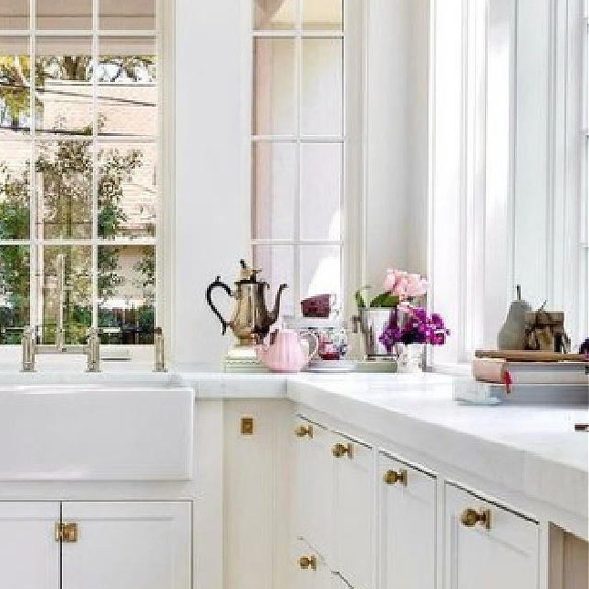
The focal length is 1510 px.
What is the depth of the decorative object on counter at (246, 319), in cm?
446.5
